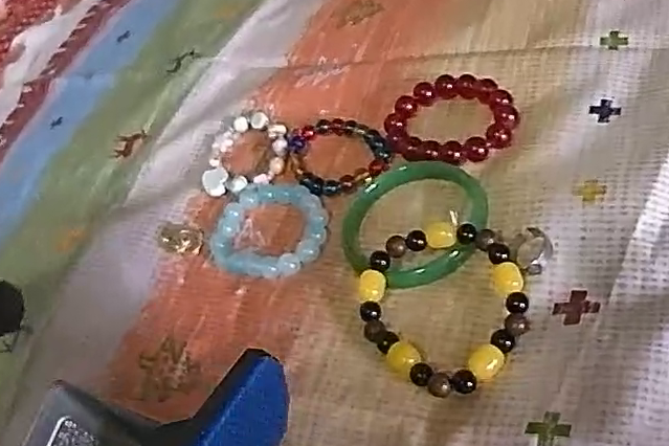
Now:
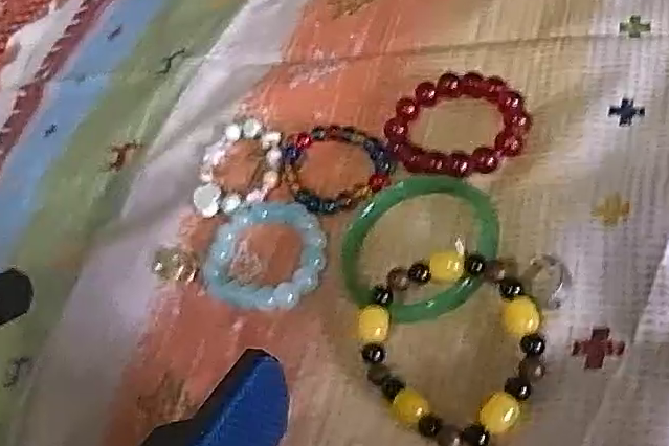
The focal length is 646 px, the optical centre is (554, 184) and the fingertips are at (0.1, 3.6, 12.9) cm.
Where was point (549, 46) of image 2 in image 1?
[535, 55]
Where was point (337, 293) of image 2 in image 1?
[337, 263]
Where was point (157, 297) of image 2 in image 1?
[162, 268]
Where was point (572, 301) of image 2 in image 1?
[552, 268]
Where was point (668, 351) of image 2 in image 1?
[639, 309]
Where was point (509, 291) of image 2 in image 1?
[496, 256]
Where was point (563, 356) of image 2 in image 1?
[544, 314]
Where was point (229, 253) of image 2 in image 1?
[235, 229]
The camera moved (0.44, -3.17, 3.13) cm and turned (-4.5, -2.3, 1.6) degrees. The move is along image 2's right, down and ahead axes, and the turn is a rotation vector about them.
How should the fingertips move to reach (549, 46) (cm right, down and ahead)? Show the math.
Match in image 1: (535, 55)
Lens distortion: small
With the camera's turn undone = (535, 55) rotated by (4.5, 2.3, -1.6) degrees = (556, 2)
Disparity in y = 2 − 46 = -44 px
Pixels from centre = 2 − 184 = -182 px
Depth = (focal length × move down − pixels from centre × move ahead) ÷ disparity = (646 × (-3.17) − (-182) × 3.13) ÷ (-44) = (-2047.82 − (-569.66)) ÷ (-44) = -1478.16 ÷ (-44) = 33.6 cm
Right of the camera = (x − centre x) × depth ÷ focal length = (549 − 554) × 33.6 ÷ 646 = -0.3 cm
Down from the camera = (y − centre y) × depth ÷ focal length = (46 − 184) × 33.6 ÷ 646 = -7.2 cm
From the fingertips = (right, down, depth) − fingertips = (-0.3, -7.2, 33.6) − (0.1, 3.6, 12.9) = (-0.4, -10.8, 20.7) cm
Would the fingertips close on that exact spot? no
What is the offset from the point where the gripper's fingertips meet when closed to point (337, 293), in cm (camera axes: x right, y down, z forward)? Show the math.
Match in image 1: (337, 263)
Lens distortion: small
With the camera's turn undone = (337, 263) rotated by (4.5, 2.3, -1.6) degrees = (368, 217)
Disparity in y = 217 − 293 = -76 px
Pixels from centre = 217 − 184 = 33 px
Depth = (focal length × move down − pixels from centre × move ahead) ÷ disparity = (646 × (-3.17) − 33 × 3.13) ÷ (-76) = (-2047.82 − 103.29) ÷ (-76) = -2151.11 ÷ (-76) = 28.3 cm
Right of the camera ≈ -10.0 cm
Down from the camera ≈ 5.0 cm
From the fingertips = (right, down, depth) − fingertips = (-10.0, 5.0, 28.3) − (0.1, 3.6, 12.9) = (-10.1, 1.4, 15.4) cm
Would the fingertips close on that exact spot? no
